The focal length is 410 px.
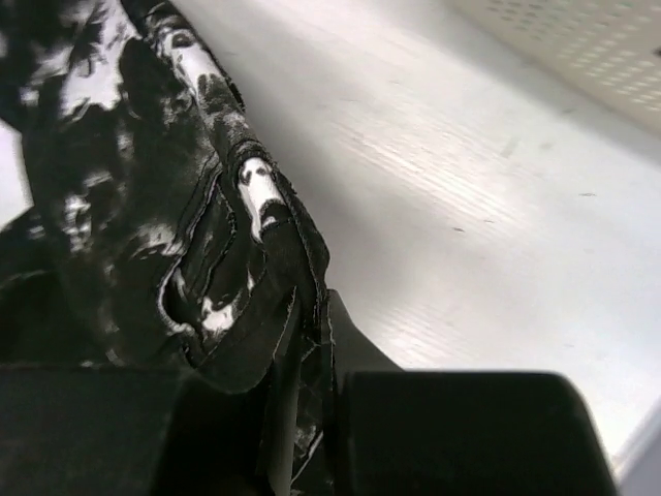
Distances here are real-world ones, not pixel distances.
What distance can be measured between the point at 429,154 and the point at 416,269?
3.44 inches

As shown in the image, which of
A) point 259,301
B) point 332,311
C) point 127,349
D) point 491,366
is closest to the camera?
point 332,311

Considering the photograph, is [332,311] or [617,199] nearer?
[332,311]

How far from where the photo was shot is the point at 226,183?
0.680 feet

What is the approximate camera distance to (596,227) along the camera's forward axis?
28.9 cm

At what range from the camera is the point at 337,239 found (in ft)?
1.058

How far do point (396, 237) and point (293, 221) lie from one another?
17.8 cm

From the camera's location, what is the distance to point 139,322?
0.243m

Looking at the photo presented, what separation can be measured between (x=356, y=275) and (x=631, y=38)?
0.216 meters

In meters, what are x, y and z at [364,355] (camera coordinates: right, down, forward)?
(0.007, 0.022, 0.087)

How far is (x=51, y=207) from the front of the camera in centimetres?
27.4

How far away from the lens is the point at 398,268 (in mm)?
318

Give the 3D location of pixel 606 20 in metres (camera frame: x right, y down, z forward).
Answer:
(0.125, -0.106, 0.181)

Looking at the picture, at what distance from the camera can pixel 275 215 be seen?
0.475ft

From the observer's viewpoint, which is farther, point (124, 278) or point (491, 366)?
point (491, 366)

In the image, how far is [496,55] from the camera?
0.283 metres

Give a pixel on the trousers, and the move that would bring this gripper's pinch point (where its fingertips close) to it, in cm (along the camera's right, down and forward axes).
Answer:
[155,207], offset (-9.6, -4.4, 8.6)

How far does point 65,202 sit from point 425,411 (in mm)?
303
